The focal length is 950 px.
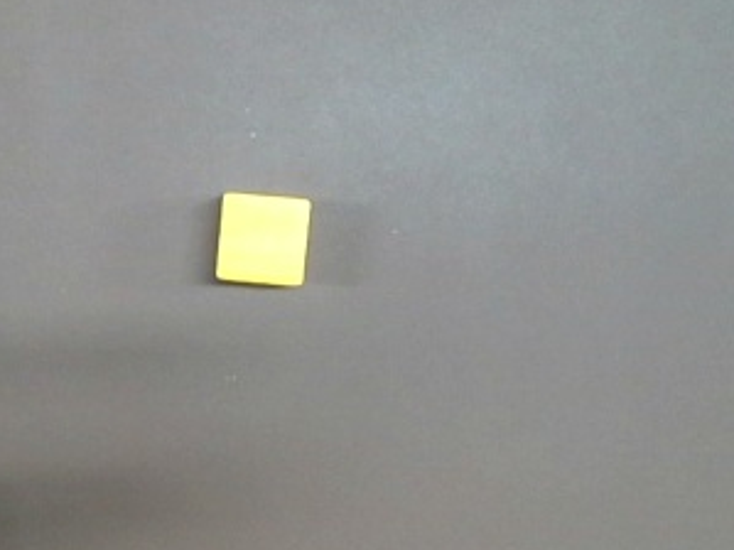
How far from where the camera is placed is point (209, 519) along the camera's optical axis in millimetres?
597

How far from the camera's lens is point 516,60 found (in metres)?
0.60

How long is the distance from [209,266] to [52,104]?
0.14 m

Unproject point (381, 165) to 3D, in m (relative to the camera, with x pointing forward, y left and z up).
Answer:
(0.594, -0.007, 0.065)

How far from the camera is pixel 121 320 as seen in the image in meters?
0.58

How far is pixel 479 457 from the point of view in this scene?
2.016 feet

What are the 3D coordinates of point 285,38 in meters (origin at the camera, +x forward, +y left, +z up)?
(0.582, 0.050, 0.141)

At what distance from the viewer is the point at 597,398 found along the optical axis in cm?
62.1

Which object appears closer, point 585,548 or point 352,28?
point 352,28

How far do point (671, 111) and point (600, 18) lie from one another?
0.232 feet

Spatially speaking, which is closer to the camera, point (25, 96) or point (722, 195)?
point (25, 96)

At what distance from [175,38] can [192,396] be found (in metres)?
0.22

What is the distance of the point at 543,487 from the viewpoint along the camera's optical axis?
62.1cm

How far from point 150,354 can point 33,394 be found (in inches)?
3.15

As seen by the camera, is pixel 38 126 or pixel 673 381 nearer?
pixel 38 126

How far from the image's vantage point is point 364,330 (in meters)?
0.60

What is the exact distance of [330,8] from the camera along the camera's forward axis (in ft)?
1.92

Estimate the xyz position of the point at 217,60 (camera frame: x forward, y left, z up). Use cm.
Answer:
(57.8, 9.1, 12.8)

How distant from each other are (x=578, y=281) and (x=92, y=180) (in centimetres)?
30.6

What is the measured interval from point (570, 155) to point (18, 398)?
1.227ft

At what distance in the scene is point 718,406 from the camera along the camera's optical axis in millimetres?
630
